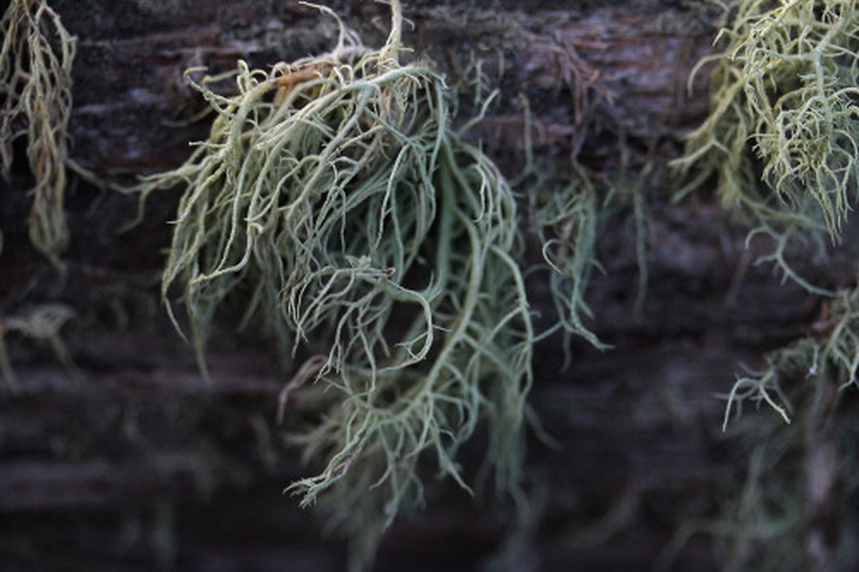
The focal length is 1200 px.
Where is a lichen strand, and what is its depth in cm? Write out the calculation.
Pixel: (359, 270)
Edges: (282, 69), (463, 481)
Apparent size = √((463 - 282)² + (481 - 69)²) = 450 px
Physical size ≈ 7.0 cm
Depth = focal length × physical size / apparent size = 1200 × 7.0 / 450 = 18.7 cm
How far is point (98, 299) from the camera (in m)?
0.21
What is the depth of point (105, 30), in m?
0.19
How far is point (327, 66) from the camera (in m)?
0.18
